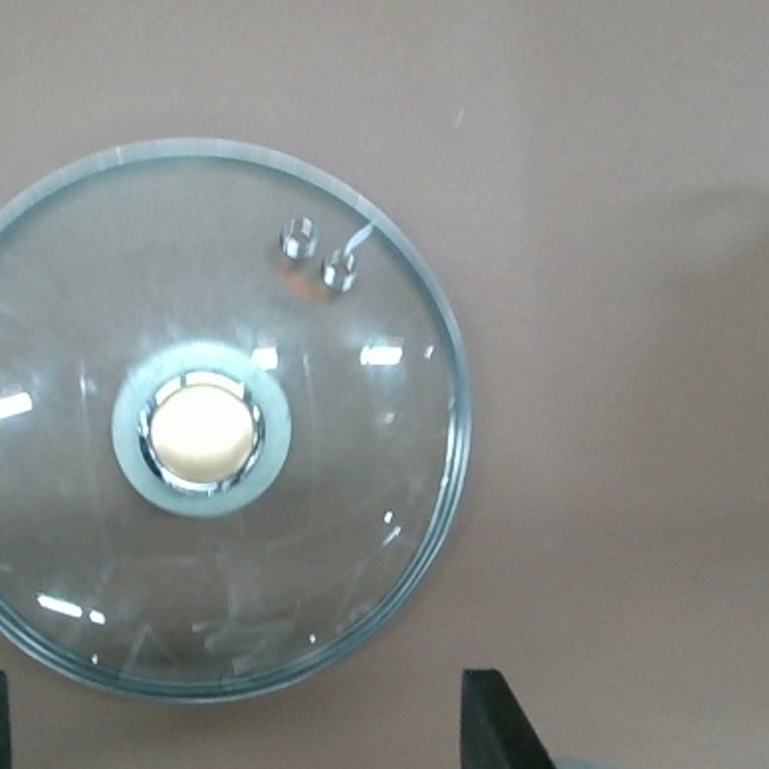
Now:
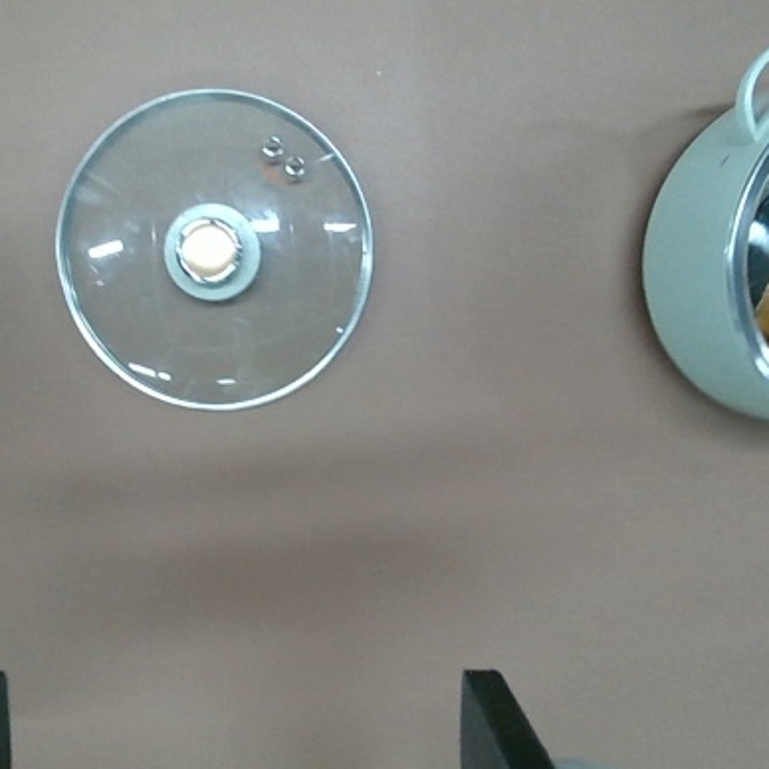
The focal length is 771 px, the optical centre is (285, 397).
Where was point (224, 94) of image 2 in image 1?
[209, 153]
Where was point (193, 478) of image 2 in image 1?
out of view
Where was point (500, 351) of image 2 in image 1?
[677, 554]
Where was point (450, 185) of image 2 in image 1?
[583, 291]
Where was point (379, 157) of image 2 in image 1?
[469, 250]
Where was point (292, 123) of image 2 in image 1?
[328, 201]
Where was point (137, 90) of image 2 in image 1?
[55, 147]
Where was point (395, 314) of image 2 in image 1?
[510, 506]
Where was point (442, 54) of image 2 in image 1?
[556, 87]
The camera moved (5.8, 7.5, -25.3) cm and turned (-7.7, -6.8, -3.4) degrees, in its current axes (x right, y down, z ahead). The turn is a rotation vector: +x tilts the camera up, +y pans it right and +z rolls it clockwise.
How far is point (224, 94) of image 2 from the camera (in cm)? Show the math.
Match in image 1: (209, 153)
Lens distortion: small
Without the rotation = (209, 153) rotated by (7.7, 6.8, 3.4) degrees = (318, 33)
Parallax in x = 318 - 224 = 94 px
Pixels from centre = 318 - 285 = 33 px
Depth = (focal length · move right - pixels from centre · move ahead) / parallax = (771 · 5.8 - 33 · (-25.3)) / 94 = (4471.8 - (-834.9)) / 94 = 5306.7 / 94 = 56.5 cm
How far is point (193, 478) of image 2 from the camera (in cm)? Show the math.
Match in image 1: out of view, so can't triangulate
Depth ≈ 61.3 cm
